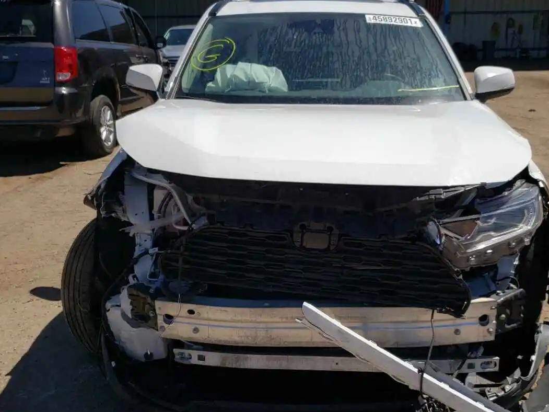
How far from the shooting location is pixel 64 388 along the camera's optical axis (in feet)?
9.90

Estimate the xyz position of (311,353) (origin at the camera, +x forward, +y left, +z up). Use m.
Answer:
(2.42, -0.14, -0.57)

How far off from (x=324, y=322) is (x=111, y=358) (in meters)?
1.01

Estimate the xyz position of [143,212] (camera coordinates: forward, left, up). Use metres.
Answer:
(2.55, 0.52, -0.03)

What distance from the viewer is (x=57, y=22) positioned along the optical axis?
724 centimetres

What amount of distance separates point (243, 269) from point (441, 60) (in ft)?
6.68

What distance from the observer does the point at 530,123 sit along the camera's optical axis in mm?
10321

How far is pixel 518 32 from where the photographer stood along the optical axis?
2811 centimetres

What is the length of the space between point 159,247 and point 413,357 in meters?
1.10

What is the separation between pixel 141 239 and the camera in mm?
2590

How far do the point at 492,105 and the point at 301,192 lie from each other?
1234 centimetres

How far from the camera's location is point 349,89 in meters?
3.39

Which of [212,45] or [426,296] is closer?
[426,296]

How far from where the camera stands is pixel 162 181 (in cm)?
248

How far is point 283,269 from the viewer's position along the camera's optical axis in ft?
7.52

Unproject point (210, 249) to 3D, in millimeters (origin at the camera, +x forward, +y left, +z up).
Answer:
(2344, 234, -162)

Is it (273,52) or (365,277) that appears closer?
(365,277)

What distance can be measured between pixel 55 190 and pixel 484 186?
525 cm

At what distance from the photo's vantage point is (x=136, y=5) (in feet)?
94.3

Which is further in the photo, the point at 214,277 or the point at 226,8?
the point at 226,8

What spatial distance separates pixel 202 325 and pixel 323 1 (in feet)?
8.27
